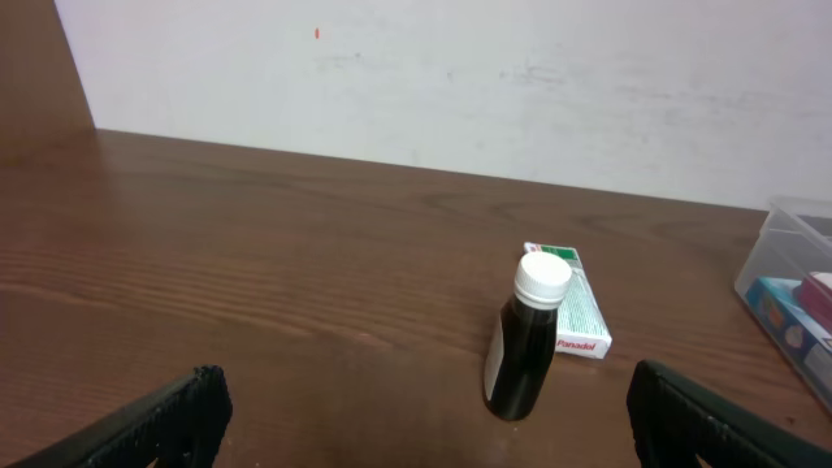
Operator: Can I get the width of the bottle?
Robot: 36mm
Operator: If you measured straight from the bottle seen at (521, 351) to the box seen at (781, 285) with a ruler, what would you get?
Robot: 291mm
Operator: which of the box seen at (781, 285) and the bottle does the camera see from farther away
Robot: the box
